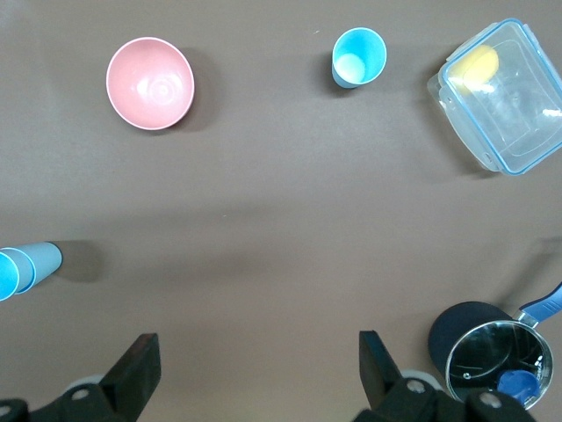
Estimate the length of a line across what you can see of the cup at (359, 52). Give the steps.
Actual size ≈ 9.2 cm
Edge pixels: (359, 27), (359, 85)
Size in pixels = 85 − 27 = 58 px
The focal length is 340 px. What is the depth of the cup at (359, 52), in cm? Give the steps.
Depth = focal length × actual size ÷ size in pixels = 340 × 9.2 ÷ 58 = 53.9 cm
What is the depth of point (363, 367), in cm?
14.0
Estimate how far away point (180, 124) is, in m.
0.571
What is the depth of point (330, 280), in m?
0.610
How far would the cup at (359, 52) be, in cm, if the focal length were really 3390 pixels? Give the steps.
Depth = focal length × actual size ÷ size in pixels = 3390 × 9.2 ÷ 58 = 537.7 cm
